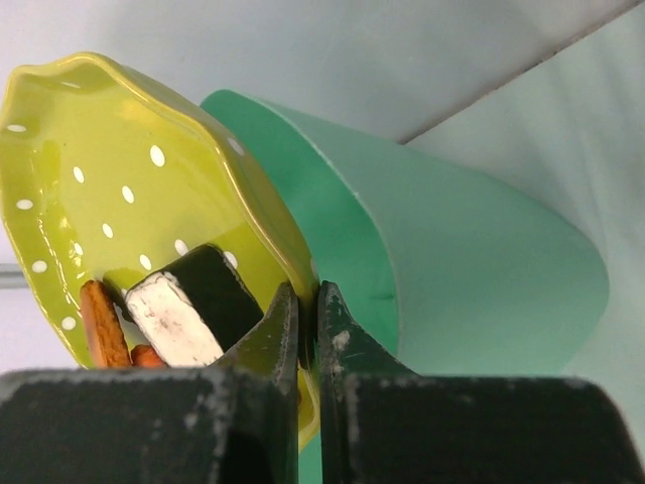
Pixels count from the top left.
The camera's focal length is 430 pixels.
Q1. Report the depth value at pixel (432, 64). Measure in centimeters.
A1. Close to 34.7 cm.

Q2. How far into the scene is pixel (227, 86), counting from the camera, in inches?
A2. 12.7 in from the camera.

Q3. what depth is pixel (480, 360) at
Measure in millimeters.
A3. Close to 194 mm.

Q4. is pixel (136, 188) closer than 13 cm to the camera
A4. No.

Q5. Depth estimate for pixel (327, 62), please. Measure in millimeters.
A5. Depth: 319 mm.

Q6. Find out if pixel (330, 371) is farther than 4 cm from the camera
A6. Yes.

